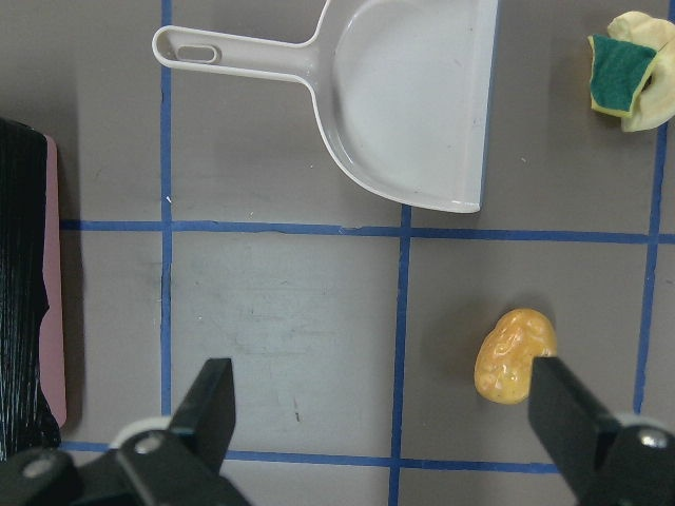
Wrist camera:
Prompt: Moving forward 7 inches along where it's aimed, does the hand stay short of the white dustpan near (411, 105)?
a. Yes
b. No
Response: a. Yes

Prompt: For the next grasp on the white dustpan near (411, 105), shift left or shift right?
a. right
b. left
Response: a. right

